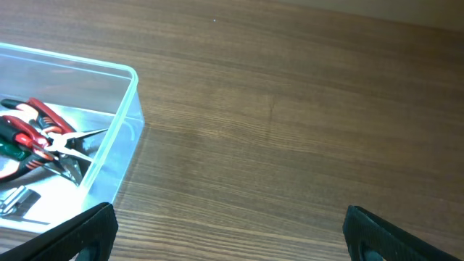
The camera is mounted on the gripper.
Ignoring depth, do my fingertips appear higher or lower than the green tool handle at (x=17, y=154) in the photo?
lower
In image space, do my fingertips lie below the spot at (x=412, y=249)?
no
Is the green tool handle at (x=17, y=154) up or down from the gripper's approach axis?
down
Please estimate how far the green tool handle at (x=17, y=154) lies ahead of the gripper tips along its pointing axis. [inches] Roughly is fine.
7 in
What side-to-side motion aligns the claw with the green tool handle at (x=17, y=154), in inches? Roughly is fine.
11 in left
